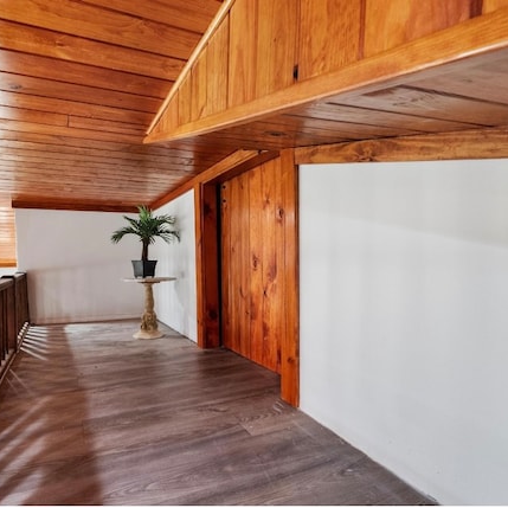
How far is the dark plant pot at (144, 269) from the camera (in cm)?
385.2
